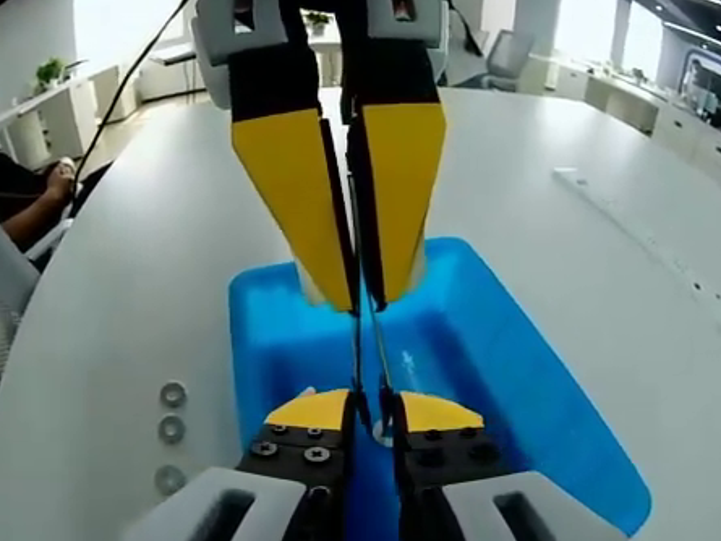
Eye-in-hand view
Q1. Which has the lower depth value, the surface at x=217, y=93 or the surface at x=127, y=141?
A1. the surface at x=217, y=93

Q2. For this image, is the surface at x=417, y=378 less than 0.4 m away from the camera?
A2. yes

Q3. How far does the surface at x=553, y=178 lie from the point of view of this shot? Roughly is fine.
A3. approximately 0.4 m

